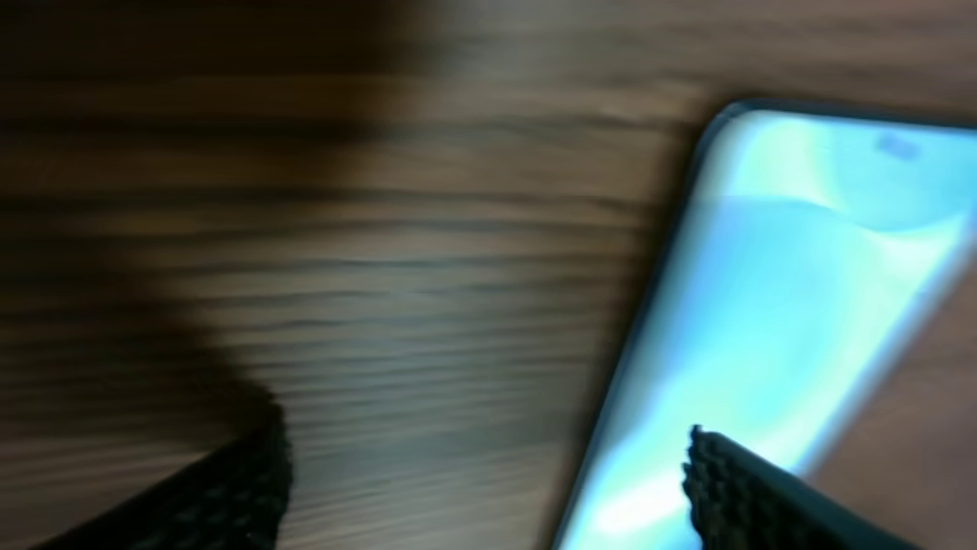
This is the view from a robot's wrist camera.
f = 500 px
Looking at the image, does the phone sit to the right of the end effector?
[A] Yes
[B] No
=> [A] Yes
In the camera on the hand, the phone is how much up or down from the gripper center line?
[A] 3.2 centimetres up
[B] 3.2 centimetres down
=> [A] 3.2 centimetres up
